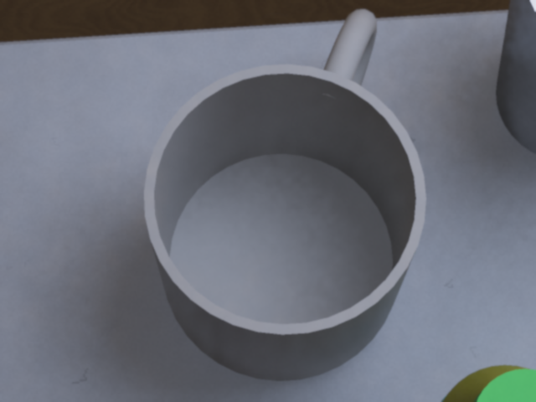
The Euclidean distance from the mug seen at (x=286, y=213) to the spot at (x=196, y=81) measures 6.1 cm.
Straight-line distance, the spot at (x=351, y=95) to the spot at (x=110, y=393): 13.7 cm.
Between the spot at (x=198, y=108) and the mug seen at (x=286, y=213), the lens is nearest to the spot at (x=198, y=108).
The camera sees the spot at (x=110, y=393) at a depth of 48.9 cm.
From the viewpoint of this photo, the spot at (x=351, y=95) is 43.7 cm away.
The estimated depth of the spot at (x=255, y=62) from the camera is 52.4 cm.
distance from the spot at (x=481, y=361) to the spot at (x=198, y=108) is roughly 13.9 cm
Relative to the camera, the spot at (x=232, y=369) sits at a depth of 49.0 cm.
